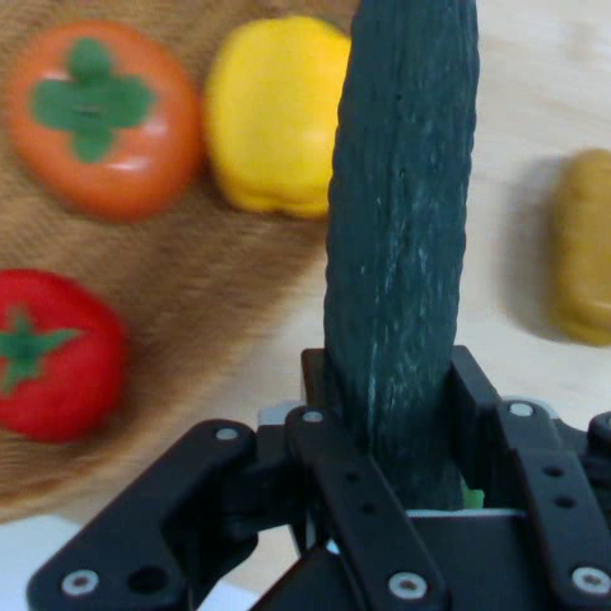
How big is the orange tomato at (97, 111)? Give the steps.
Actual size ≈ 8.8 cm
Endpoints: (19, 58), (192, 176)
Size in pixels = sqrt((192 - 19)^2 + (176 - 58)^2) = 209 px
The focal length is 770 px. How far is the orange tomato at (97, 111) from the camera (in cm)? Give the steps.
Distance from the camera = focal length * actual size / size in pixels = 770 * 8.8 / 209 = 32.4 cm
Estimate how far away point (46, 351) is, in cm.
32.1
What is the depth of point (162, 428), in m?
0.333
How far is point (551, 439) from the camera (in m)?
0.136
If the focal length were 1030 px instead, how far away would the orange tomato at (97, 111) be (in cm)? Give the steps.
Distance from the camera = focal length * actual size / size in pixels = 1030 * 8.8 / 209 = 43.4 cm
